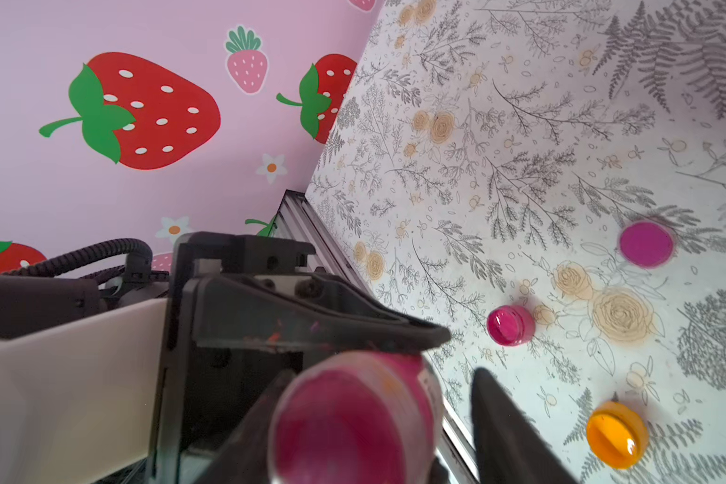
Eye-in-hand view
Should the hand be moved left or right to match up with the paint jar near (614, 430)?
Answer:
right
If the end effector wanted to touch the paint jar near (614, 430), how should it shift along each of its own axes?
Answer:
right 0.164 m / down 0.142 m / forward 0.074 m
